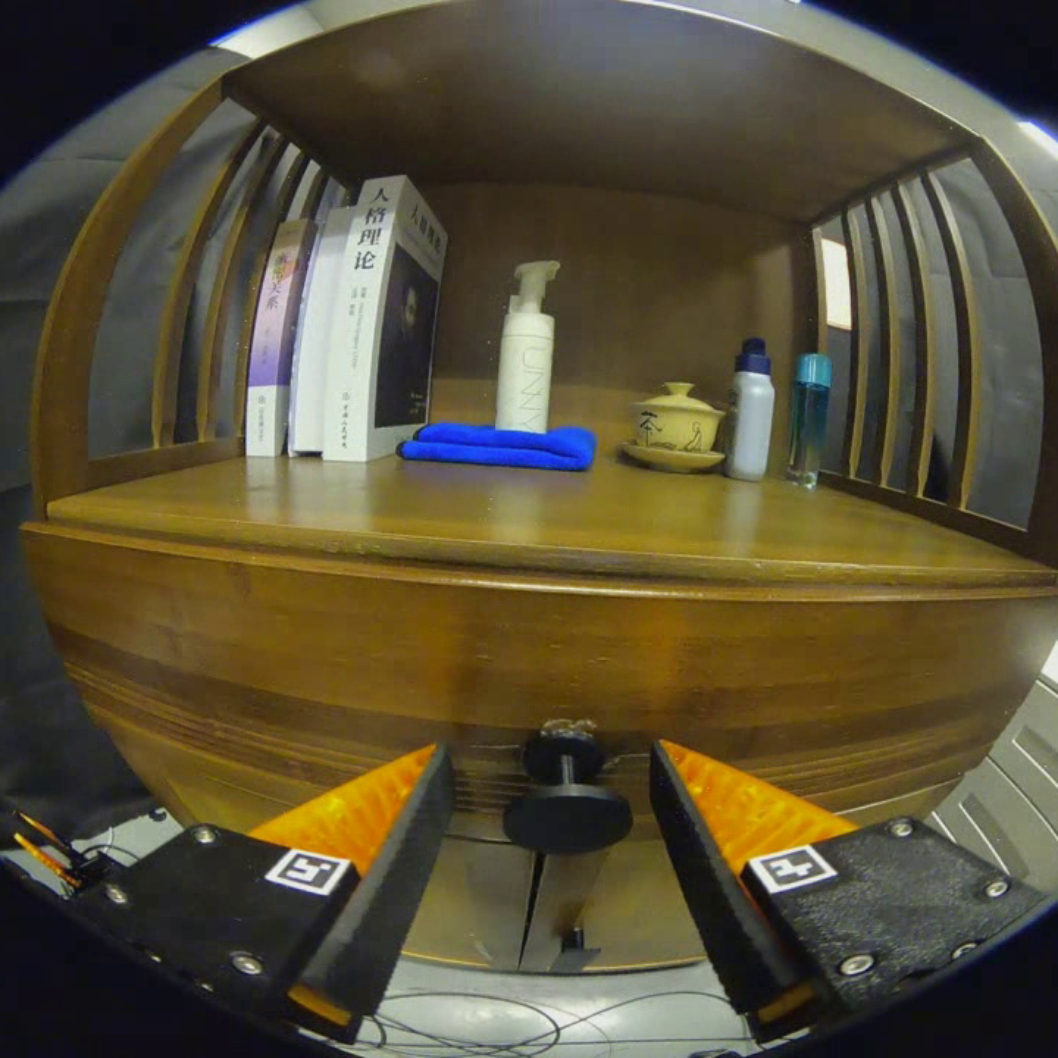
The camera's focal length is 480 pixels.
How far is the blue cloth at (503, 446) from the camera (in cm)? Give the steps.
Actual span ≈ 13.7 cm
Edge pixels: (405, 443), (594, 450)
Span in the image = √((594 − 405)² + (450 − 443)²) = 189 px
Distance from the camera = focal length × actual span / span in the image = 480 × 13.7 / 189 = 34.8 cm
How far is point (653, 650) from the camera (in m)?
0.134
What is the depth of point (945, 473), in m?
0.249
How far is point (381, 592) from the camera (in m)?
0.130
